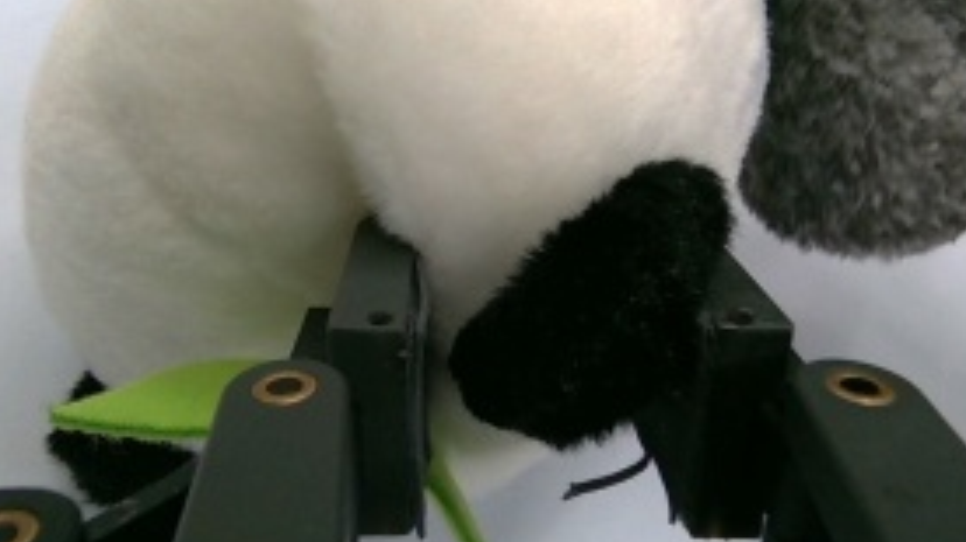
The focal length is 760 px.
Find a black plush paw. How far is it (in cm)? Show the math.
Pixel: (579, 344)
Edge pixels: (475, 412), (729, 225)
Size in pixels = √((729 − 475)² + (412 − 225)²) = 315 px
Real size ≈ 3.6 cm
Distance = focal length × real size ÷ size in pixels = 760 × 3.6 ÷ 315 = 8.7 cm
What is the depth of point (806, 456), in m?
0.066
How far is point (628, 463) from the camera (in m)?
0.211
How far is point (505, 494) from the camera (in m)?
0.188
